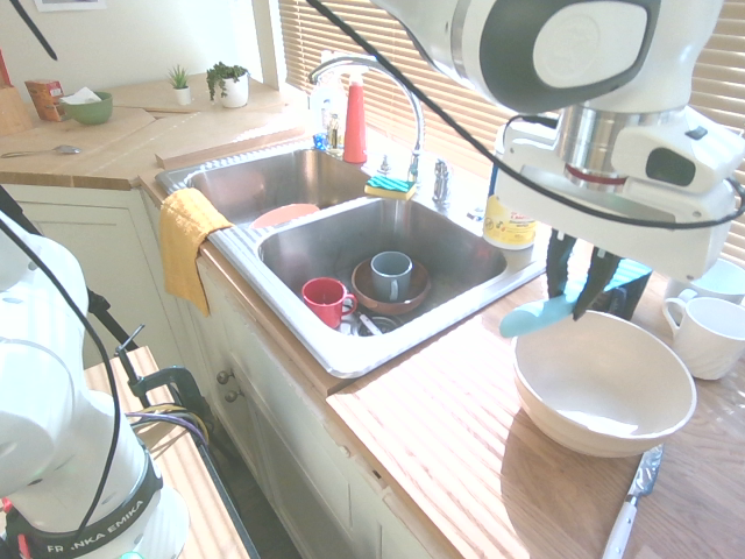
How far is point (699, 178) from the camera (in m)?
0.304
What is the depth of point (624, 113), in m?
0.316
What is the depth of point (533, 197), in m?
0.433
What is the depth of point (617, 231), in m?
0.382
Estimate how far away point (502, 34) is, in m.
0.258
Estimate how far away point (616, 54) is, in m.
0.266
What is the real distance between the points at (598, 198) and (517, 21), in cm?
18.6
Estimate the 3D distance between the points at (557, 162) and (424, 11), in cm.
16.7
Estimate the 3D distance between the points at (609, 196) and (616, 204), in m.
0.009
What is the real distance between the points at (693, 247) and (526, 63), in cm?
19.6
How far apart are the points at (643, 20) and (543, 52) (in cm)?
6.0
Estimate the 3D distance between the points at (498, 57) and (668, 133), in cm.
14.1
